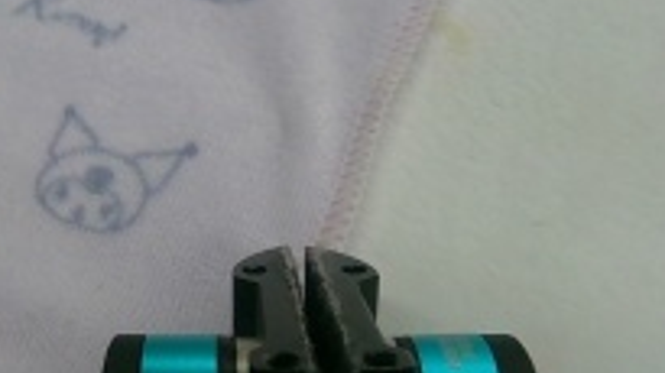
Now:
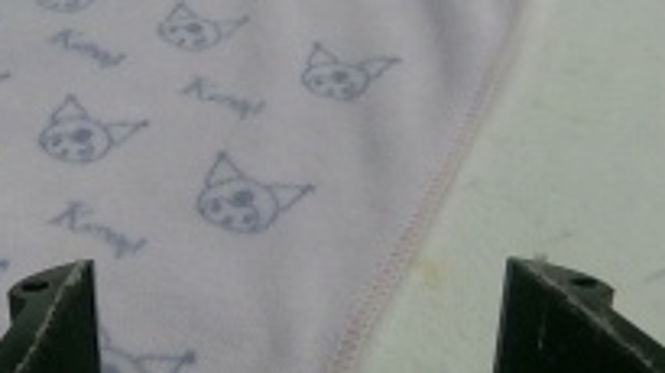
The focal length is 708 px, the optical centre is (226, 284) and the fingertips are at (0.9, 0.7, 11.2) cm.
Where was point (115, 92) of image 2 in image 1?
out of view
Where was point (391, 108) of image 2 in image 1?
out of view
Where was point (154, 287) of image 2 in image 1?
[141, 75]
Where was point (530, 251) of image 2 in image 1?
[573, 0]
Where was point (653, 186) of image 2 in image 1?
out of view
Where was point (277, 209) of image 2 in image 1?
out of view
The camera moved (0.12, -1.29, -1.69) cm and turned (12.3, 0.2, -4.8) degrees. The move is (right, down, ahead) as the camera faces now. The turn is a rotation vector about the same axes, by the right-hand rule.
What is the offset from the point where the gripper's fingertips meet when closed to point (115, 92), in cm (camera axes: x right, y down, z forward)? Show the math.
In image 1: out of view, so can't triangulate
Estimated depth ~ 21.5 cm
Right of the camera = (x - centre x) * depth / focal length = (115 - 226) * 21.5 / 708 = -3.4 cm
Down from the camera = (y - centre y) * depth / focal length = (92 - 284) * 21.5 / 708 = -5.8 cm
From the fingertips = (right, down, depth) - fingertips = (-3.4, -5.8, 21.5) - (0.9, 0.7, 11.2) = (-4.3, -6.5, 10.3) cm
Between the fingers? no
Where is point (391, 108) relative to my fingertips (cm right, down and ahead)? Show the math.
In image 1: out of view, so can't triangulate
Estimated depth ~ 20.6 cm
Right of the camera = (x - centre x) * depth / focal length = (391 - 226) * 20.6 / 708 = 4.8 cm
Down from the camera = (y - centre y) * depth / focal length = (108 - 284) * 20.6 / 708 = -5.1 cm
From the fingertips = (right, down, depth) - fingertips = (4.8, -5.1, 20.6) - (0.9, 0.7, 11.2) = (3.9, -5.8, 9.4) cm
Between the fingers? no
